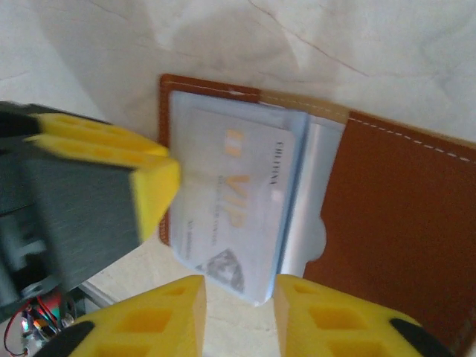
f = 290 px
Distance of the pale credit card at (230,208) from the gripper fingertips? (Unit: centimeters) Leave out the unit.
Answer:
5.1
